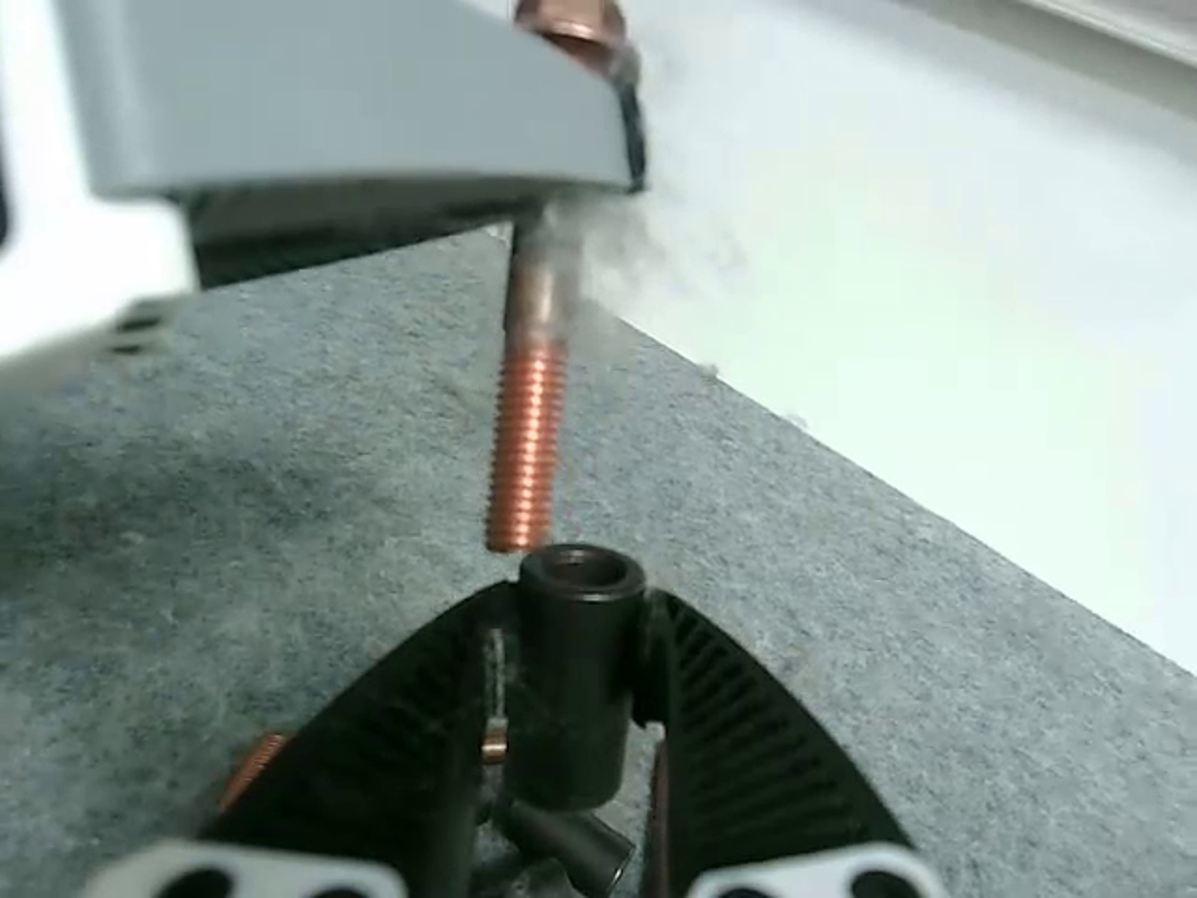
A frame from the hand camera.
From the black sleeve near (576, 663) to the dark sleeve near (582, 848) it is 124 mm.
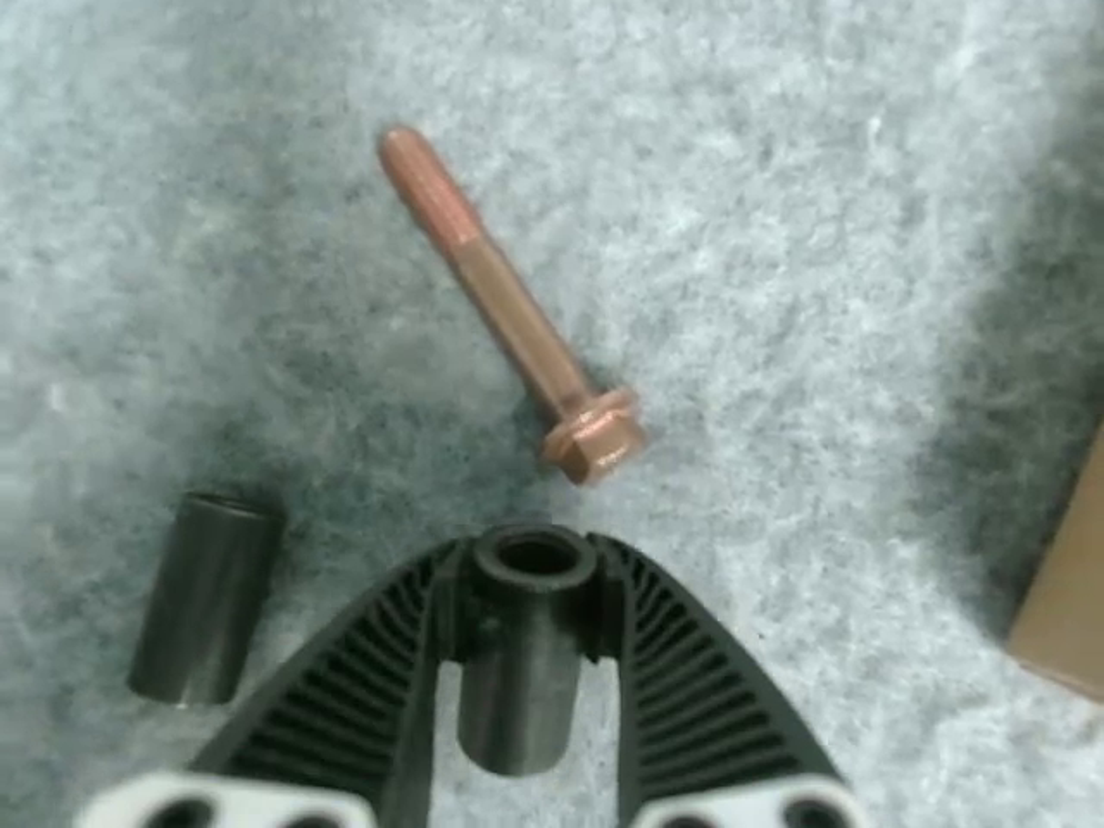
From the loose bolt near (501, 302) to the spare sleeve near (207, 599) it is 70 mm.
